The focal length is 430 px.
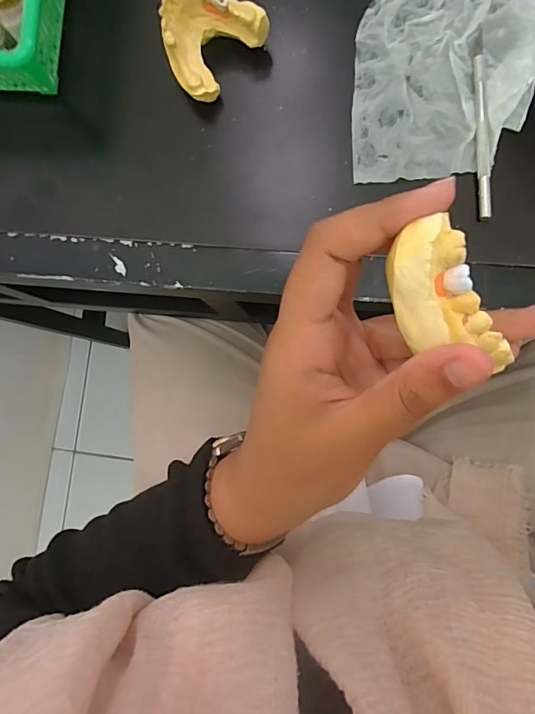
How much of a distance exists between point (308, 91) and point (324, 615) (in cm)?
33.6

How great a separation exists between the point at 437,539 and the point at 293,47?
34.9 cm

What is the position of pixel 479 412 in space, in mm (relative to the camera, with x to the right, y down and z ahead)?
(212, 55, 416)

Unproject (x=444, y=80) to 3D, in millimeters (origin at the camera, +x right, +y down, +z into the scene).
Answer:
(126, -196, 303)

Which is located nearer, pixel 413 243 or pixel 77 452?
pixel 413 243

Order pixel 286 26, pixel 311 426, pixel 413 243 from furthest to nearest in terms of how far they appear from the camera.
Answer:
pixel 286 26, pixel 311 426, pixel 413 243

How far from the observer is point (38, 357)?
97.5cm

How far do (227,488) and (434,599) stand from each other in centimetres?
10.1

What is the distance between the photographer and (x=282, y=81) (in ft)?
1.06

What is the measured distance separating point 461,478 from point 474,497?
1.9 centimetres

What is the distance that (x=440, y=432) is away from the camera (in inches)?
16.86

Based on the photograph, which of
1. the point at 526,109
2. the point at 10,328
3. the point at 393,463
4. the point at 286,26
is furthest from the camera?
the point at 10,328

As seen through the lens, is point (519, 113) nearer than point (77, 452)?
Yes

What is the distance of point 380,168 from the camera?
0.31 metres

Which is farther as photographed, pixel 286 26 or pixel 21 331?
pixel 21 331

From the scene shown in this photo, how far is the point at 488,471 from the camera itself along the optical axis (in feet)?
1.23

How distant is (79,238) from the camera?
329 millimetres

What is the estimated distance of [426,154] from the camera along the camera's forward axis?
11.88 inches

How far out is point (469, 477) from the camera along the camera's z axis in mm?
376

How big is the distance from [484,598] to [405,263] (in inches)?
5.99

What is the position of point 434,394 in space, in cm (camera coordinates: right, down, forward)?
(5.1, 1.2, 12.9)

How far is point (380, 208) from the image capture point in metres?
0.13

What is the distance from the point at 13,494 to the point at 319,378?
100.6 cm
